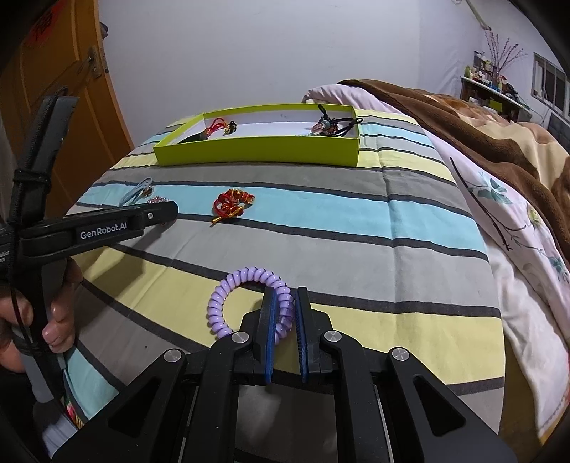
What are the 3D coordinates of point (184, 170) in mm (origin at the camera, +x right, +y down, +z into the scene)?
(-130, -90, 257)

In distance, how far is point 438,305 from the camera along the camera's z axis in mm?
110

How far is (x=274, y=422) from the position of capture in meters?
0.08

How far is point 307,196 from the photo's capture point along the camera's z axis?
192 mm

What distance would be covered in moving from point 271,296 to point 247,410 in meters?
0.06

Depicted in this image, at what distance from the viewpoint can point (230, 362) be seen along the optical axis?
6.1 centimetres

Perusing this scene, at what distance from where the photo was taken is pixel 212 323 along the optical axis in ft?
0.38

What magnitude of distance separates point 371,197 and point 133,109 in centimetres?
145.4

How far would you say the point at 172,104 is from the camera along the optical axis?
3.283 feet

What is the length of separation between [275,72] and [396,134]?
1.14m

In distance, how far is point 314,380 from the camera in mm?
62

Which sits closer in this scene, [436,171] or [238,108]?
[436,171]

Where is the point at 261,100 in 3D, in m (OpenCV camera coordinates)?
(-0.135, -0.845, 1.145)

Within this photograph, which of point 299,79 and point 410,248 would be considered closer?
point 410,248

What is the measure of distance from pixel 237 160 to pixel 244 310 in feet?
0.61

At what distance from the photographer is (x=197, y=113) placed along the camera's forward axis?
1093 mm
